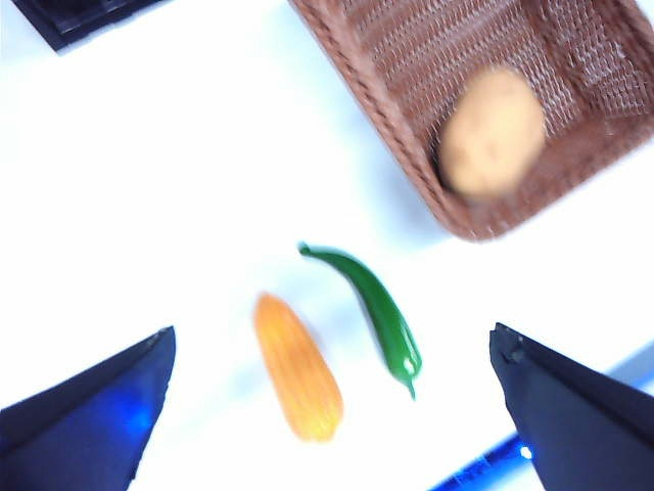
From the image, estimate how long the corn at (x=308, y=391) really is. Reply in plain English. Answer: I make the corn at (x=308, y=391) about 13.4 cm.
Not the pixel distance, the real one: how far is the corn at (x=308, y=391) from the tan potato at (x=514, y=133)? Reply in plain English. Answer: Estimated: 26.7 cm.
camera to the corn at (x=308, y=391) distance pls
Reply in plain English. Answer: The camera is 36.4 cm from the corn at (x=308, y=391).
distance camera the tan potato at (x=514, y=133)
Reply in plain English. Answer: It's 38.3 cm away.
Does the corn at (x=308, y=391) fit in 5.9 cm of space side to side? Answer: yes
